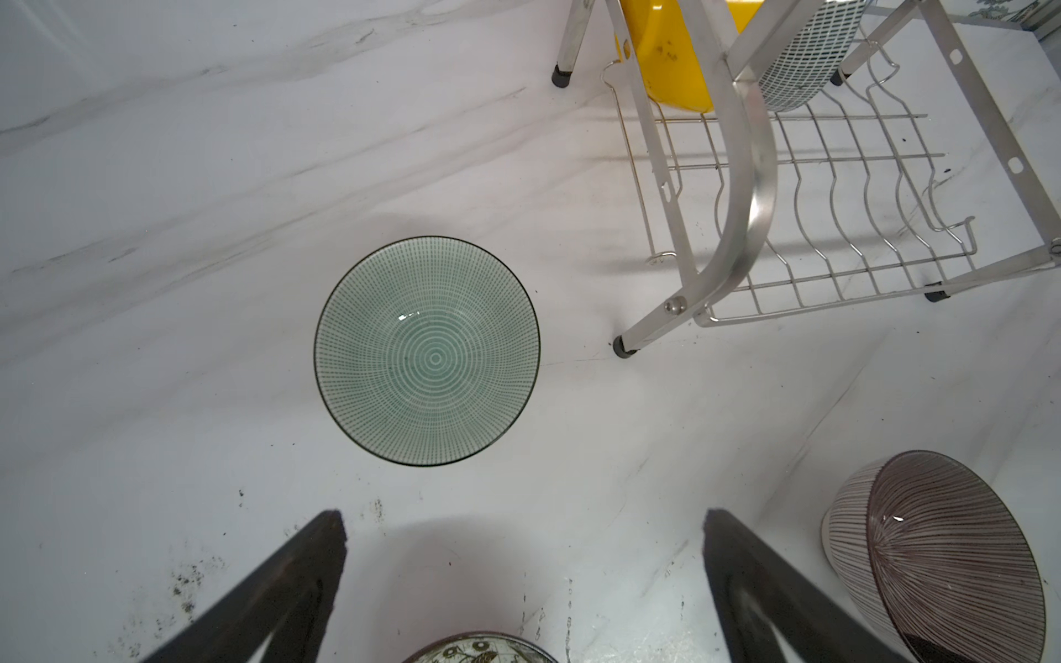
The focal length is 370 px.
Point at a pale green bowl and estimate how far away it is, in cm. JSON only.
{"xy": [429, 346], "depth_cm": 23.6}
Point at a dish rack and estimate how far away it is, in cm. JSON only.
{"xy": [735, 167], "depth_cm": 14.4}
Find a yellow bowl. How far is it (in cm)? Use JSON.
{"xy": [668, 63], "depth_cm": 22.2}
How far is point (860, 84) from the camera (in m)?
0.399
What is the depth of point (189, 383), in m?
0.220
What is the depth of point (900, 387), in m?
0.306
